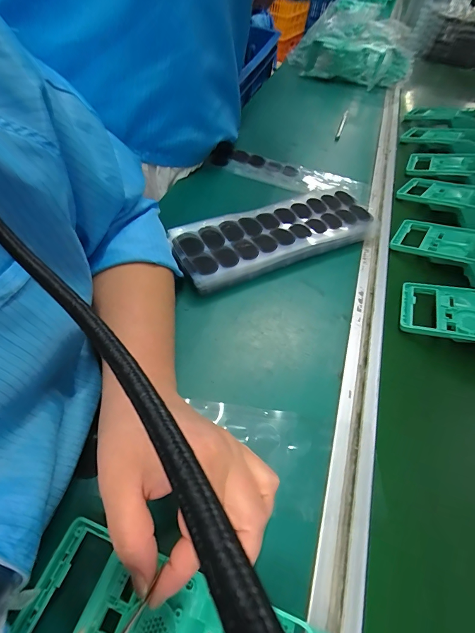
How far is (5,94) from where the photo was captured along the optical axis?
181 mm

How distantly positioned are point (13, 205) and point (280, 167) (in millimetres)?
491

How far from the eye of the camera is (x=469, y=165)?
0.594 m

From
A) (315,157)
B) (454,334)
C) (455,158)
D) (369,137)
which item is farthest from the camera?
(315,157)

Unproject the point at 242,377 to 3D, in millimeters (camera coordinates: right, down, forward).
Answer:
(5, 62, 327)

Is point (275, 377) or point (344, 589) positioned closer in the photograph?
point (344, 589)

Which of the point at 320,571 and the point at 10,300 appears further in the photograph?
the point at 320,571

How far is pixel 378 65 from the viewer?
89.0 centimetres

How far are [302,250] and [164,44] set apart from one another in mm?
301

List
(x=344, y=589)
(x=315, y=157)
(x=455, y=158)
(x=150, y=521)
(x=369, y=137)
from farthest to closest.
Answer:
(x=315, y=157) > (x=369, y=137) > (x=455, y=158) > (x=344, y=589) > (x=150, y=521)

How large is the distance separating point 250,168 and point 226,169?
0.138 feet

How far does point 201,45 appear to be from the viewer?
1.378ft

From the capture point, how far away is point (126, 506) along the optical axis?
178mm

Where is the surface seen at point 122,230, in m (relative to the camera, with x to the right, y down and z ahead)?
(-0.107, -0.080, 0.304)

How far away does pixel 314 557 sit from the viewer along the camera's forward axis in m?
0.240

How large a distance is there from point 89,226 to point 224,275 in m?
0.157

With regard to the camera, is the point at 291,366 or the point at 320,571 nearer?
the point at 320,571

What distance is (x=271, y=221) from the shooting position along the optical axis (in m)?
0.441

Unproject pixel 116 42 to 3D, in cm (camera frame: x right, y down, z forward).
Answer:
(-14.3, -32.3, 38.5)

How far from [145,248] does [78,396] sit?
141 millimetres

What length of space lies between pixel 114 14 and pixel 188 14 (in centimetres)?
8.5

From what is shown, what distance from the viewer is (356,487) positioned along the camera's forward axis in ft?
0.905

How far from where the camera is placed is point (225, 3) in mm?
427
